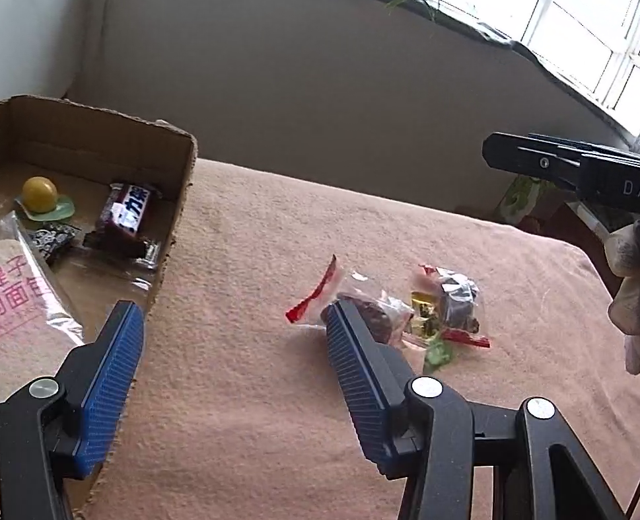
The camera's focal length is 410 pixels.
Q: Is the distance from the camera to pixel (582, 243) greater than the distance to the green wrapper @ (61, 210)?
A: yes
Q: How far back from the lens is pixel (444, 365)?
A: 0.297 metres
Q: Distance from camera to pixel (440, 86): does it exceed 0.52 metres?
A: yes
